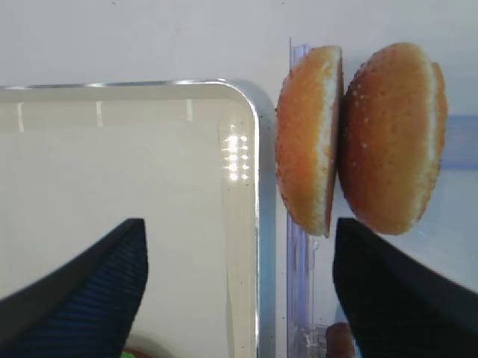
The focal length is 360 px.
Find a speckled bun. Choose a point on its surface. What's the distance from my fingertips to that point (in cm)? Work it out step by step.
Where the fingertips would meet: pixel (239, 242), depth ≈ 12.2 cm
Speckled bun: pixel (312, 89), depth ≈ 14.8 cm
Ahead = object depth − fingertip depth = 14.8 − 12.2 = 2.6 cm
Right of the fingertips ≈ 2.9 cm
Down from the fingertips ≈ -5.7 cm
Straight-line distance = √(ahead² + right² + down²) = √(2.6² + 2.9² + (-5.7)²) = 6.9 cm
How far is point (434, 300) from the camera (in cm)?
7.1
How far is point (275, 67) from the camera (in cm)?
25.1
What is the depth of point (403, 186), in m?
0.15
